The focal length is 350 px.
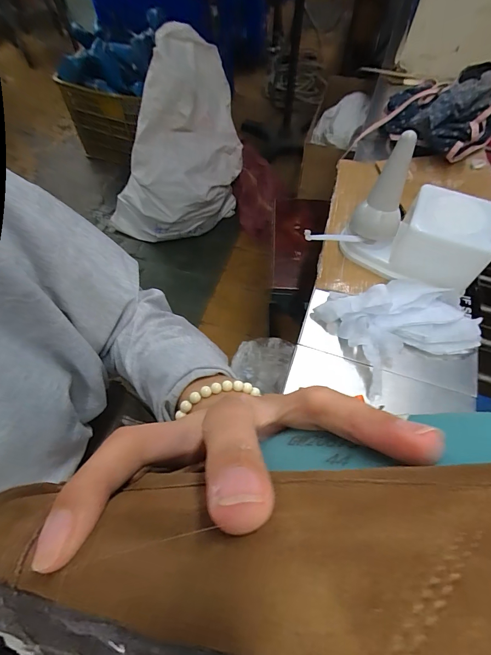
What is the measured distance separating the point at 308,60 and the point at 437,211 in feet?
7.615

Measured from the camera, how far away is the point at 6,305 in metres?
0.229

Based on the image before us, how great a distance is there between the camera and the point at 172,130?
131.0cm

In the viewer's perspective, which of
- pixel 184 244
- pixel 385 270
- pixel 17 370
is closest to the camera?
pixel 17 370

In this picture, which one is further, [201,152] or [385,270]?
[201,152]

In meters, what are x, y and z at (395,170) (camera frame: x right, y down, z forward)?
(0.203, -0.211, 0.474)

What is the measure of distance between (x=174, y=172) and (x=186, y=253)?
1.230 feet

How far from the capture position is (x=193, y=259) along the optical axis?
5.223ft

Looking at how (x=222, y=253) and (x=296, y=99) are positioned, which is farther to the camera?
(x=296, y=99)

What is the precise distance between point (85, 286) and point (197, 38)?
51.47 inches

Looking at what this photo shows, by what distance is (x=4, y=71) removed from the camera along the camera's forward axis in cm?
201.5

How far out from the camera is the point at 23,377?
237mm

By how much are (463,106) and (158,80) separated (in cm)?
102.8

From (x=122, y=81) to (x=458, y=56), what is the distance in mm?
1278

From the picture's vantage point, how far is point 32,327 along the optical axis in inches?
9.91

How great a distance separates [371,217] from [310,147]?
35.85 inches

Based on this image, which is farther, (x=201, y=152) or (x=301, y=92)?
(x=301, y=92)

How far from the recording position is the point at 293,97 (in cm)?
201.2

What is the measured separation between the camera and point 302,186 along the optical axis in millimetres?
1370

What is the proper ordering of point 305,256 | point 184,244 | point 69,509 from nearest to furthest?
point 69,509 → point 305,256 → point 184,244

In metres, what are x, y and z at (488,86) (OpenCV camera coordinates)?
(0.416, -0.411, 0.602)

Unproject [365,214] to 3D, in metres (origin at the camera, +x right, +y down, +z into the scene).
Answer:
(0.174, -0.165, 0.512)

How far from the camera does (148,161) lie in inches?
53.49
